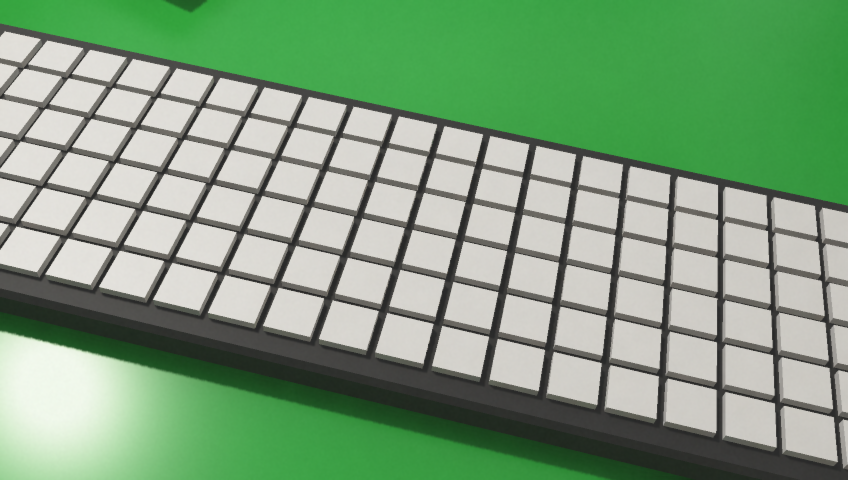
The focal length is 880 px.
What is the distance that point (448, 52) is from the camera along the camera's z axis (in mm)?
413

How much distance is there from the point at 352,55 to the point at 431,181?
101 millimetres

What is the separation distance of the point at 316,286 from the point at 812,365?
0.557ft

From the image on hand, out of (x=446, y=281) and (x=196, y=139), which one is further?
(x=196, y=139)

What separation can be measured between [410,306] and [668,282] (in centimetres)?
9.5

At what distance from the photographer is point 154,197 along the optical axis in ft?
1.045

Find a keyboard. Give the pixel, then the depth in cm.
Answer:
[425, 263], 31.0 cm

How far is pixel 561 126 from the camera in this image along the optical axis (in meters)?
0.387

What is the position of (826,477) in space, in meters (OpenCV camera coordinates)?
(0.125, 0.074, 0.273)

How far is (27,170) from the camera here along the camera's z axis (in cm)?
32.2

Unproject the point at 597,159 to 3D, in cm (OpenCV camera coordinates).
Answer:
(6.9, -3.2, 35.0)

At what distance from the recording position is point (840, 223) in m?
0.339

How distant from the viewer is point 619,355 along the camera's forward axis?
29.2 centimetres

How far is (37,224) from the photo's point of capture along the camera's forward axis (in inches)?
12.07

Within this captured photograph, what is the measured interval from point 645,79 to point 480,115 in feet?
0.281

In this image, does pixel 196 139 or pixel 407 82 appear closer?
pixel 196 139

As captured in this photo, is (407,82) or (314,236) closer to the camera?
(314,236)

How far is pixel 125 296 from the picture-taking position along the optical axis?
293 millimetres
